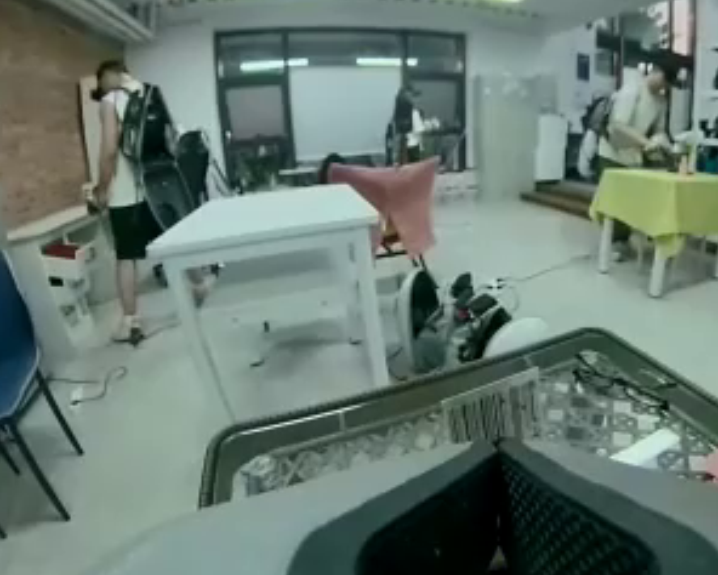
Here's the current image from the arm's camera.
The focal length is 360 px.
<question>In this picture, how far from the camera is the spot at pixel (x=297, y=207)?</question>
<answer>About 4.0 ft.</answer>
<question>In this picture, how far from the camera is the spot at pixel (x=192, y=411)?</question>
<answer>About 5.3 ft.</answer>
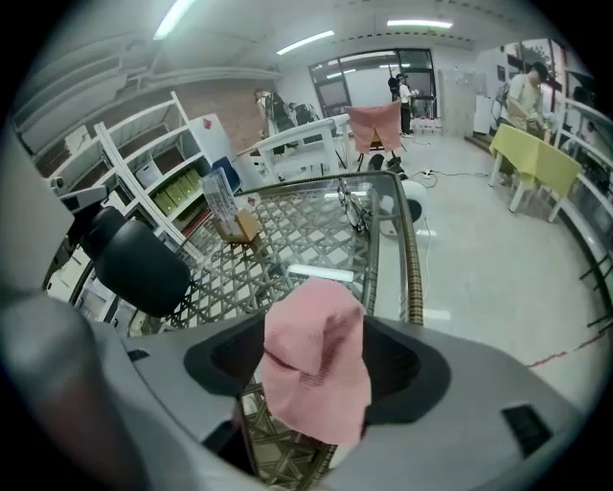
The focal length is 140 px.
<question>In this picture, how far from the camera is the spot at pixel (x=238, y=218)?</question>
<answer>About 0.8 ft.</answer>
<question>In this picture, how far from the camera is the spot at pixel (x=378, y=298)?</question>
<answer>About 0.5 ft.</answer>
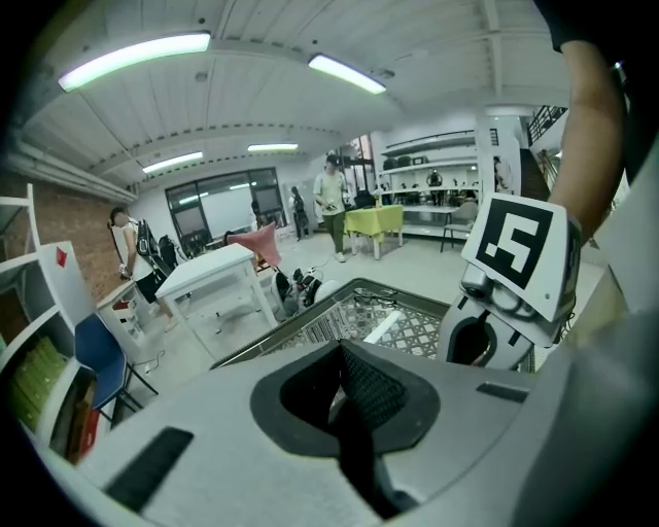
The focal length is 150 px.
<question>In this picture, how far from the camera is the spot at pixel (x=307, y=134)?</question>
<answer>About 10.6 ft.</answer>
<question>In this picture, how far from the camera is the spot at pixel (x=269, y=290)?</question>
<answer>About 6.7 ft.</answer>
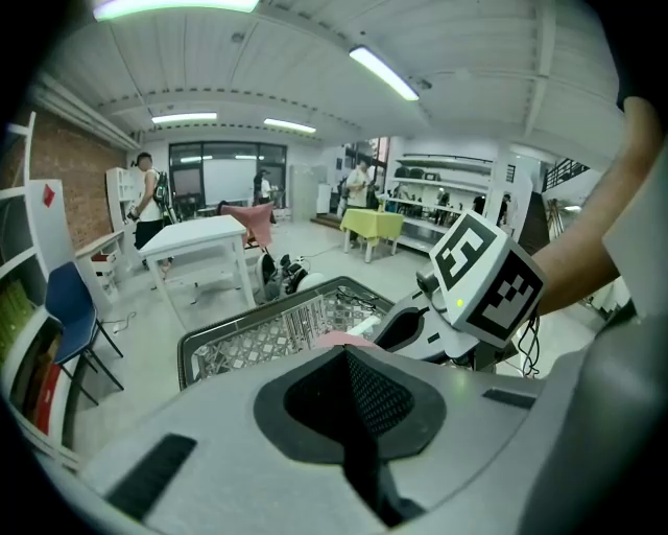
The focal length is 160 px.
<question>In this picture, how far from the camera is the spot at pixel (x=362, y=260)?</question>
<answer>About 8.3 ft.</answer>
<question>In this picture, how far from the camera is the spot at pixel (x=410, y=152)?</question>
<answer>About 23.3 ft.</answer>
